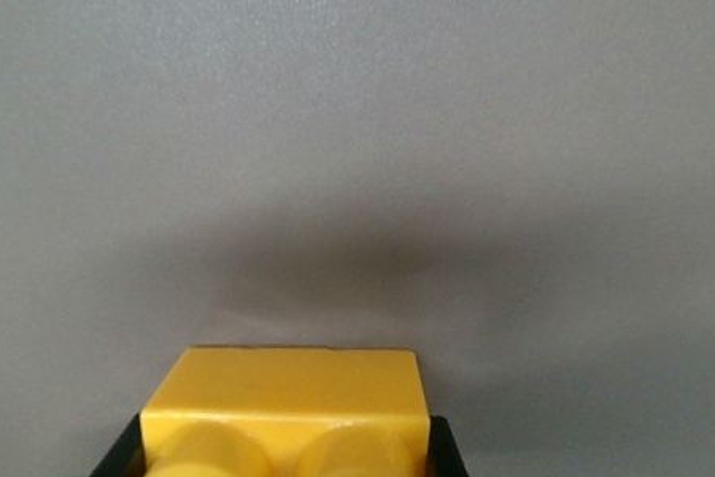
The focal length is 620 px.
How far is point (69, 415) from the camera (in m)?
0.173
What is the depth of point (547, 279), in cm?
16.0
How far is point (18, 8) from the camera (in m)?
0.157
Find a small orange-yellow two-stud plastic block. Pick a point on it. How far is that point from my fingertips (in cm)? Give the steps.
Where the fingertips would meet: pixel (290, 443), depth: about 16.4 cm
Small orange-yellow two-stud plastic block: pixel (297, 445), depth: about 13.5 cm
Ahead = object depth - fingertip depth = 13.5 - 16.4 = -2.9 cm
Right of the fingertips: about 0.3 cm
Down from the fingertips: about -1.1 cm
Distance = sqrt(ahead^2 + right^2 + down^2) = sqrt((-2.9)^2 + 0.3^2 + (-1.1)^2) = 3.1 cm
